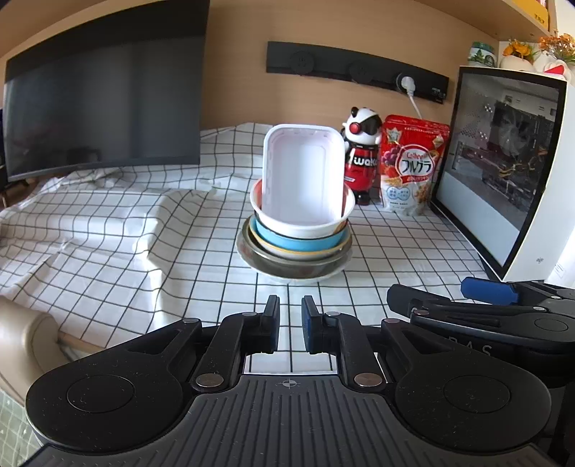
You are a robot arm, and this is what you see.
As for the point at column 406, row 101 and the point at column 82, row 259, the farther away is the point at column 406, row 101.
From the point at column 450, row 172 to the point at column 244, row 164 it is 55.0 centimeters.
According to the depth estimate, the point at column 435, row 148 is 60.3 centimeters from the camera.
